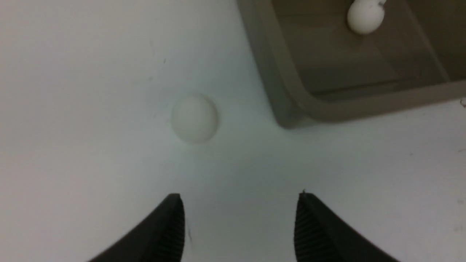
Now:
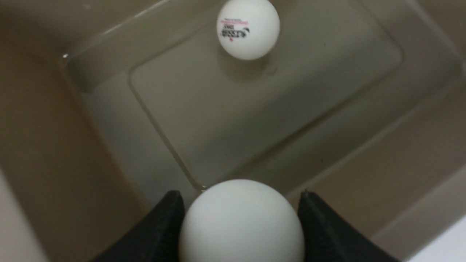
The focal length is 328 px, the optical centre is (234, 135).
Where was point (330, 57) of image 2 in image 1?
[386, 76]
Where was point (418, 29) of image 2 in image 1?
[435, 82]
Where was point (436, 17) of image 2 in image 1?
[447, 78]
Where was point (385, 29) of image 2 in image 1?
[418, 75]
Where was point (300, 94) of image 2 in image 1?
[367, 87]
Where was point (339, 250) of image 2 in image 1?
on the gripper
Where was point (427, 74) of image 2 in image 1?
[437, 105]
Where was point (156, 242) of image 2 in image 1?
on the gripper
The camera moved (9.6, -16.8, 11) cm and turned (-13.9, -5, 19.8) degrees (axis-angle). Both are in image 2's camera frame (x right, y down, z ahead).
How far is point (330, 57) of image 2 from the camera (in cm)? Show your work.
In image 1: (386, 76)
Lens distortion: small
With the camera's turn undone = (386, 76) rotated by (13.9, 5, -19.8) degrees = (391, -78)
Shift in y = -78 − 57 = -135 px
Pixels from centre = -78 − 135 = -213 px
Depth = (focal length × move down − pixels from centre × move ahead) / shift = (328 × (-16.8) − (-213) × 11) / (-135) = (-5510.4 − (-2343)) / (-135) = -3167.4 / (-135) = 23.5 cm
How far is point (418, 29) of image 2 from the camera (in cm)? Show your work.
In image 1: (435, 82)
Lens distortion: small
With the camera's turn undone = (435, 82) rotated by (13.9, 5, -19.8) degrees = (450, -94)
Shift in y = -94 − 29 = -123 px
Pixels from centre = -94 − 135 = -229 px
Depth = (focal length × move down − pixels from centre × move ahead) / shift = (328 × (-16.8) − (-229) × 11) / (-123) = (-5510.4 − (-2519)) / (-123) = -2991.4 / (-123) = 24.3 cm
